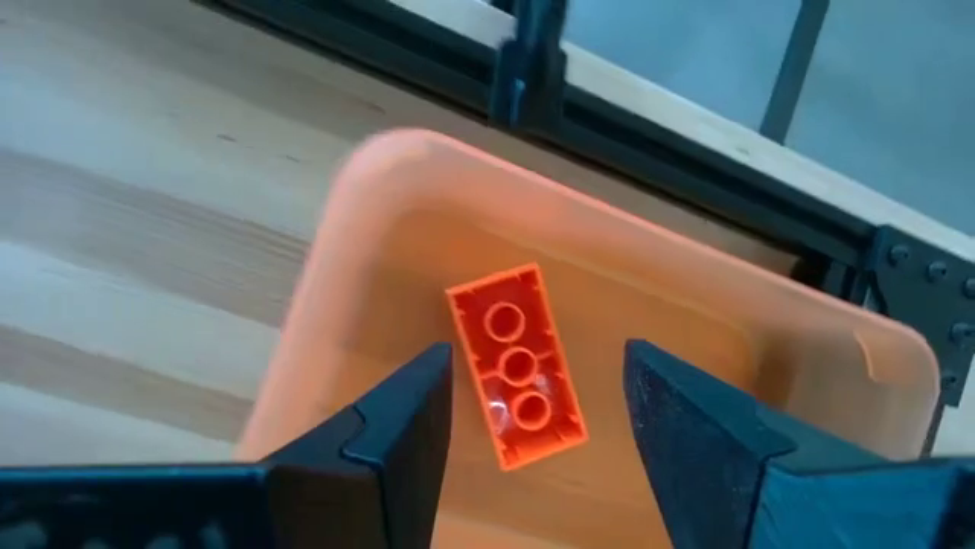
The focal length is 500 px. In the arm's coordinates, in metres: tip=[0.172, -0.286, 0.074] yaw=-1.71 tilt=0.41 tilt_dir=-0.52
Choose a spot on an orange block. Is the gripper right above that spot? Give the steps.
Orange block: pixel (515, 366)
Spot straight below the gripper: (500, 331)
Gap right in the picture ~ 0.007 m
Gap up in the picture ~ -0.013 m
Picture right, in the arm's axes = (cos(yaw), sin(yaw)) = (cos(-1.71), sin(-1.71)) = (-0.139, -0.990)
Picture up, in the arm's axes = (-sin(yaw), cos(yaw)) = (0.990, -0.139)
Move = gap right * picture right + gap up * picture up = 0.007 * (-0.139, -0.990) + (-0.013) * (0.990, -0.139) = (-0.014, -0.005) m
New position = tip + move = (0.172, -0.286) + (-0.014, -0.005) = (0.158, -0.291) m
Length of the move = sqrt((-0.014)**2 + (-0.005)**2) = 0.015 m
Lined up (within 0.02 m)? 0.015 < 0.02, so yes
